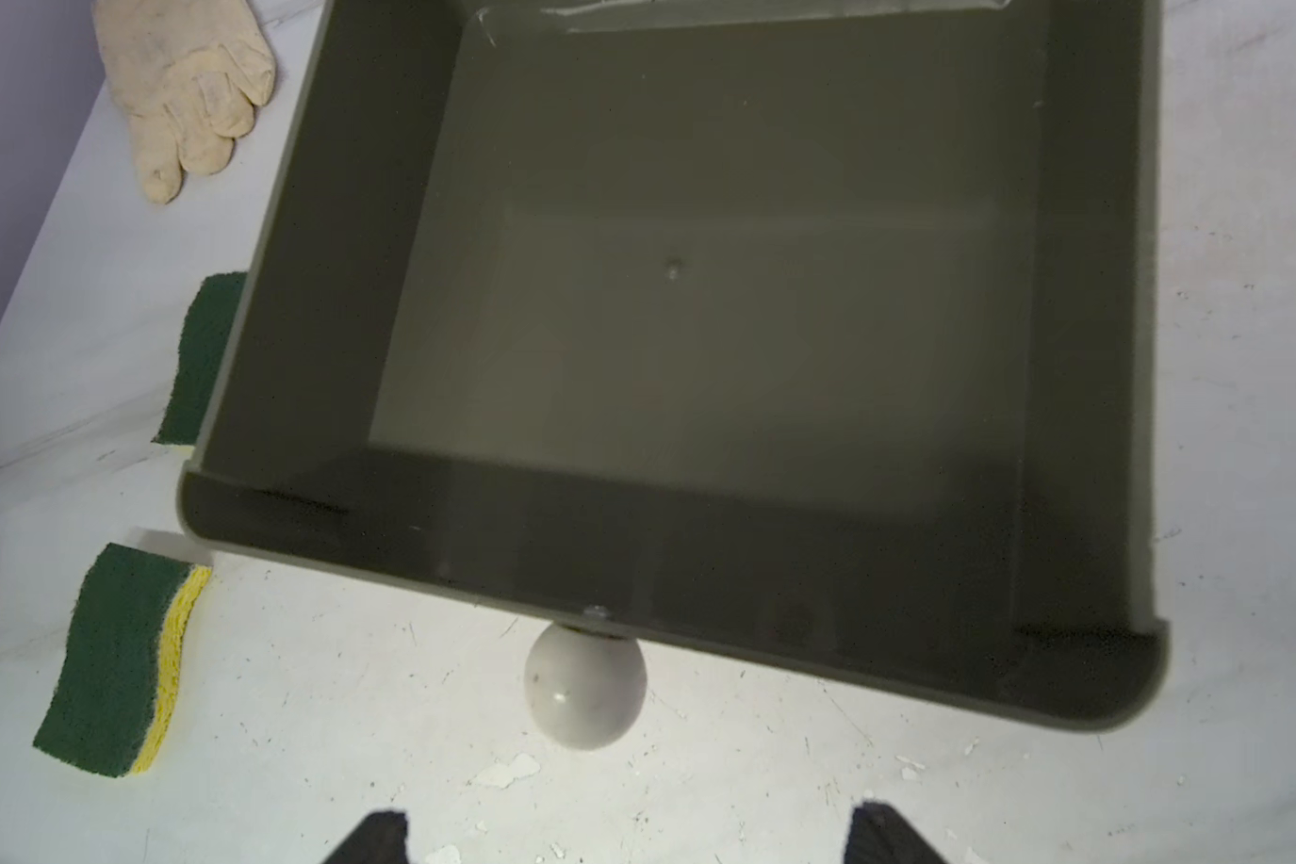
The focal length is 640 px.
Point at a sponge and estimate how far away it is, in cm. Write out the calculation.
Location: (101, 731)
Edges: (67, 644), (178, 679)
Size in the image = √((178 - 67)² + (679 - 644)²) = 116 px
Actual size ≈ 6.7 cm
Depth = focal length × actual size / size in the image = 640 × 6.7 / 116 = 37.0 cm
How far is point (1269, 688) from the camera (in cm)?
24.6
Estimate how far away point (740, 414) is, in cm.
17.5
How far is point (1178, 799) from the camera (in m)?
0.244
